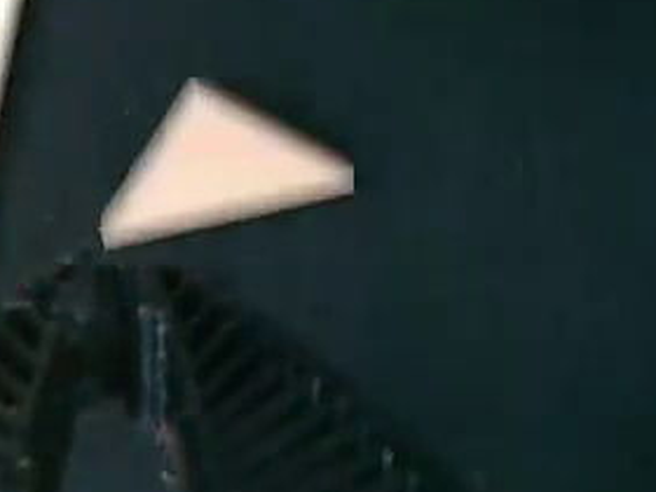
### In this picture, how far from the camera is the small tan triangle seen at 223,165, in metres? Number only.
0.195

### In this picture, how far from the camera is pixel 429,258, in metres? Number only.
0.218

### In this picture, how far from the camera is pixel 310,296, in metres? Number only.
0.218

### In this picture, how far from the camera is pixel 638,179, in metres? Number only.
0.217

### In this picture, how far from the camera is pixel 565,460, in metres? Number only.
0.241

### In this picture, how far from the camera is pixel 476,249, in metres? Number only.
0.218

